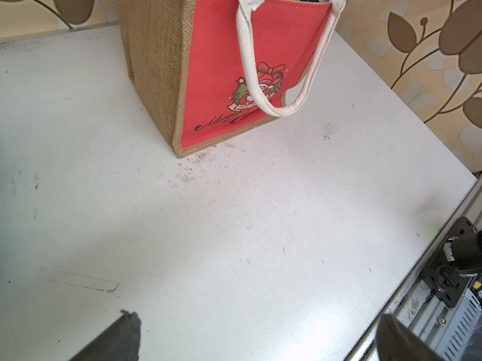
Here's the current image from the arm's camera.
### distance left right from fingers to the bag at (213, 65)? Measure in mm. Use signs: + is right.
-54

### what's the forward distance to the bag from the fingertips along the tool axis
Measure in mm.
257

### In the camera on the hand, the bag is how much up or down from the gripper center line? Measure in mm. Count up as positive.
85

